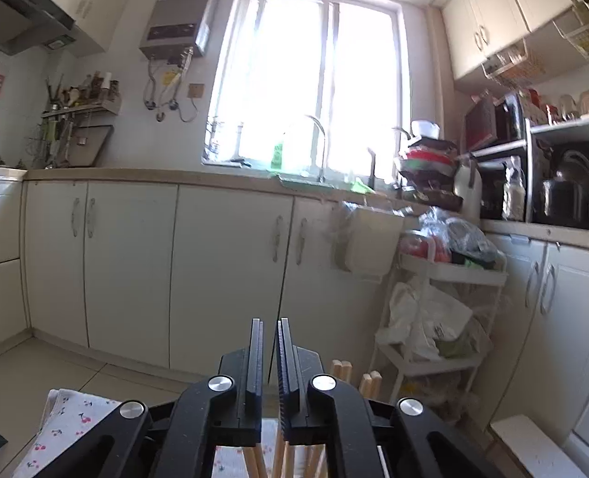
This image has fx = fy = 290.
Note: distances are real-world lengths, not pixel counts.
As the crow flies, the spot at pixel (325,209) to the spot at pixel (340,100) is 0.96m.
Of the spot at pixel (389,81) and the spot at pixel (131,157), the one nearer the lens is the spot at pixel (131,157).
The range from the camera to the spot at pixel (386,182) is 1.51m.
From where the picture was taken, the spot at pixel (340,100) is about 1.50m away.
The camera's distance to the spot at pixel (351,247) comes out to 0.80m.
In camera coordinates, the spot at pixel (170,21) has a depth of 1.11m.
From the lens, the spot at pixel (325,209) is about 0.89m away.
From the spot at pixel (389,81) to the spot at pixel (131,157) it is 1.58m.
